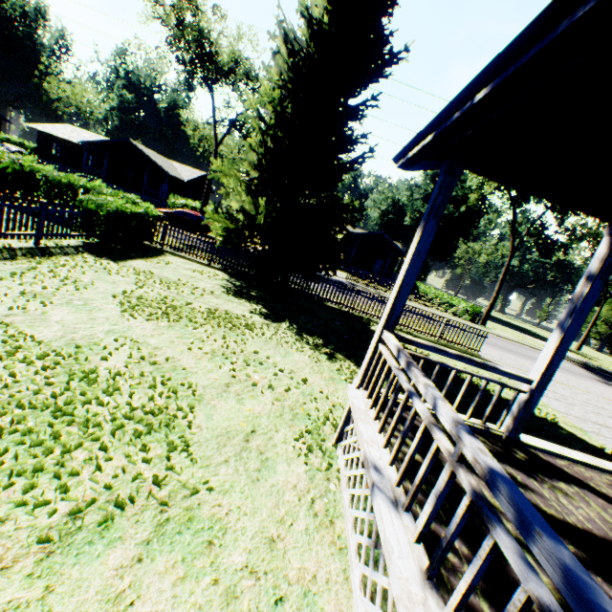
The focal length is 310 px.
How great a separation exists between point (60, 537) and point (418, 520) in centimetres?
290

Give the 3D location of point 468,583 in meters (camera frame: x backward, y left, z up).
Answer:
(-1.72, -0.91, -1.56)

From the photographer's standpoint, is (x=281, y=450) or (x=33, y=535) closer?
(x=33, y=535)

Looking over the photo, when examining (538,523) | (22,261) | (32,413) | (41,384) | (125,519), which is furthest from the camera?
(22,261)

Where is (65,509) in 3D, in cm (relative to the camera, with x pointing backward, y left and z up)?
(-276, 217, -183)

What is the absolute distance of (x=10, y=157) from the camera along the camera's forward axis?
46.7 feet

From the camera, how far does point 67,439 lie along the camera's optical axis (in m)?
3.35

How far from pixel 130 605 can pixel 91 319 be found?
17.4ft

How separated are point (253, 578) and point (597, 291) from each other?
18.0 feet

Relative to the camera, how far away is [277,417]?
515cm

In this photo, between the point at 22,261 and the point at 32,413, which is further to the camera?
the point at 22,261

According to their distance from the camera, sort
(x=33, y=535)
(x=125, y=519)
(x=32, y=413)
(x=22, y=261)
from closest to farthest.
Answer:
(x=33, y=535) < (x=125, y=519) < (x=32, y=413) < (x=22, y=261)

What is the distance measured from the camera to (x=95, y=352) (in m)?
5.18

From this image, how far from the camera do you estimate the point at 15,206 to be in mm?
8398

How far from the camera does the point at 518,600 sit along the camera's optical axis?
1.42 metres

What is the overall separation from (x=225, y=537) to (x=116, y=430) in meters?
1.80

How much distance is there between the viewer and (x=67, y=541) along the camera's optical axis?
2.54 meters

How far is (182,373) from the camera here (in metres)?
5.45

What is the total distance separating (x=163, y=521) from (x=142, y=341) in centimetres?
386

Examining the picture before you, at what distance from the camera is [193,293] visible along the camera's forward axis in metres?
10.0

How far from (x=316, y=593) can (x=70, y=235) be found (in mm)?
12489

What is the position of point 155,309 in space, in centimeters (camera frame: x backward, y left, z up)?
(-765, 377, -8)

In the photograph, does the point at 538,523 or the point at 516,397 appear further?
the point at 516,397
